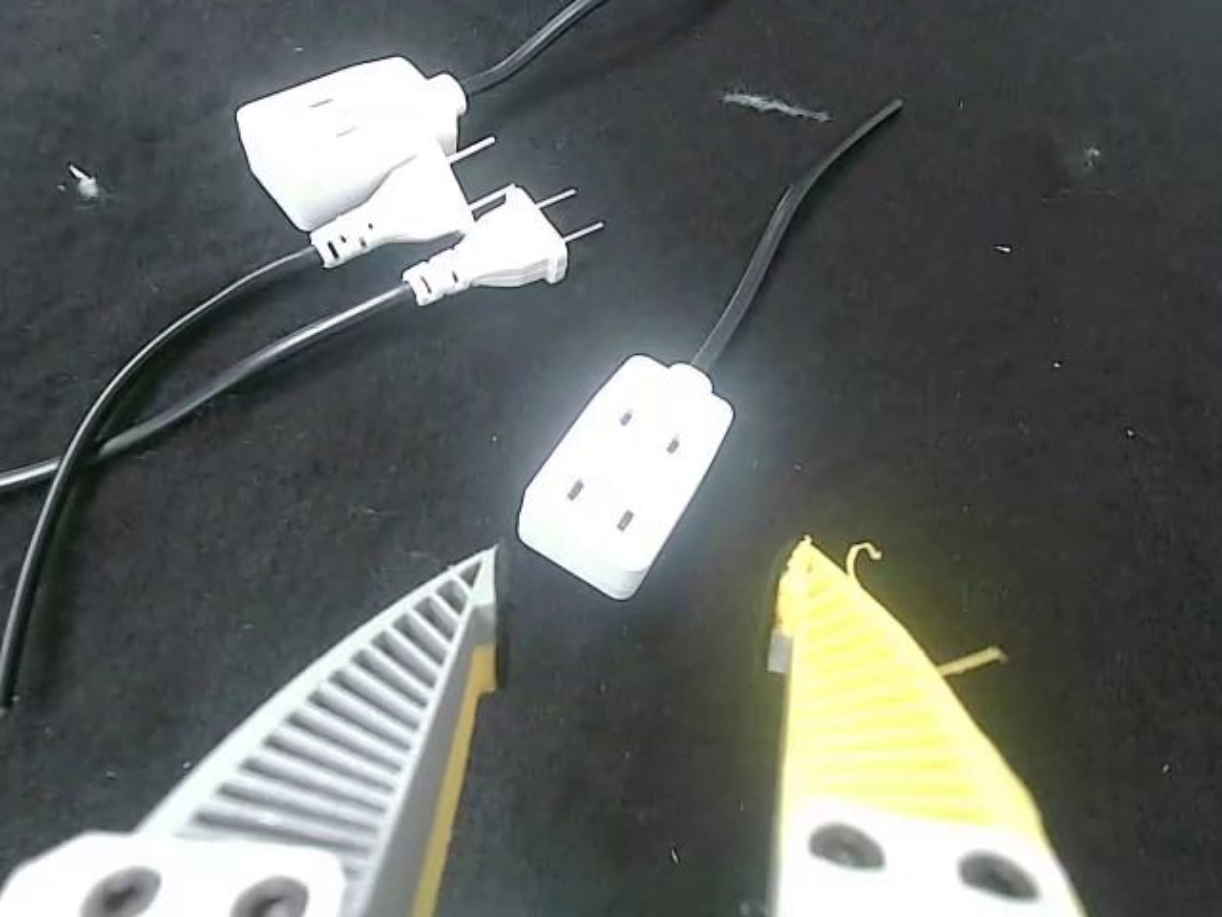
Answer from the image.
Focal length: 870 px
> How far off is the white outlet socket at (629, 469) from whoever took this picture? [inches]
7.1 inches
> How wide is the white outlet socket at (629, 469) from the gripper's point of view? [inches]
1.2 inches
